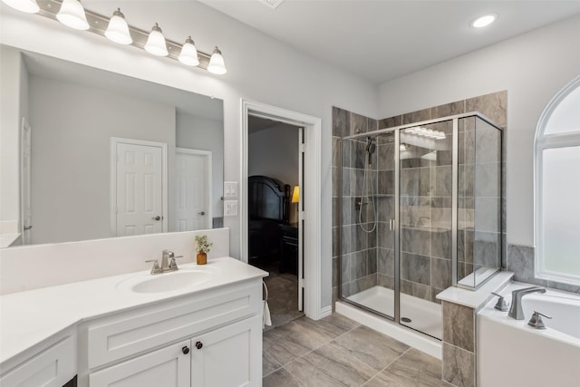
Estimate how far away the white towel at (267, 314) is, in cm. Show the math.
Opposite edges: (264, 300), (268, 327)
Physical span ≈ 18.9 cm
Span in the image = sqrt((268 - 264)^2 + (327 - 300)^2) = 27 px
Focal length ≈ 260 px
Depth = focal length * physical span / span in the image = 260 * 18.9 / 27 = 182.0 cm
